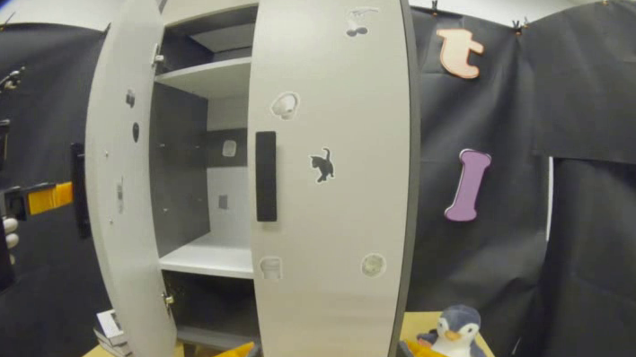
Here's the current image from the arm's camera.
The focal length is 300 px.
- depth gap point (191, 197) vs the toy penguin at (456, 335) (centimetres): 19.7
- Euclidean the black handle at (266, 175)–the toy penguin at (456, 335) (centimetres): 52.4
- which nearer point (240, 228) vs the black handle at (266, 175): black handle at (266, 175)
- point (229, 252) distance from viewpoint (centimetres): 59.3
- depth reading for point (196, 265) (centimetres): 50.8
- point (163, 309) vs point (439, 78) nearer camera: point (163, 309)
